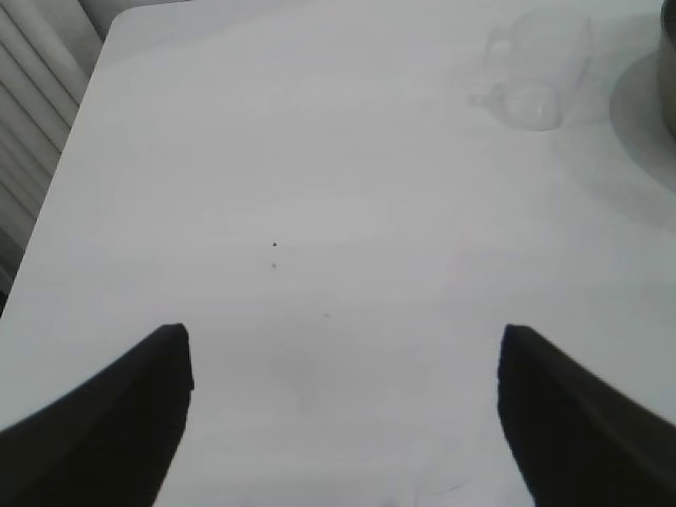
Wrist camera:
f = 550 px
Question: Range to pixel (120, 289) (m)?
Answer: I'd estimate 0.40 m.

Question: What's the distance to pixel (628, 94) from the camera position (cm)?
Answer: It's about 47 cm away.

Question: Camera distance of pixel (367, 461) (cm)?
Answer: Looks like 32 cm.

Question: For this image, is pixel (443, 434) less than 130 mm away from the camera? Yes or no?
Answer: No

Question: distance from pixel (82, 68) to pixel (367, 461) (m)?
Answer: ~0.56 m

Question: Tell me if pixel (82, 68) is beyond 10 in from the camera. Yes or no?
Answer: Yes

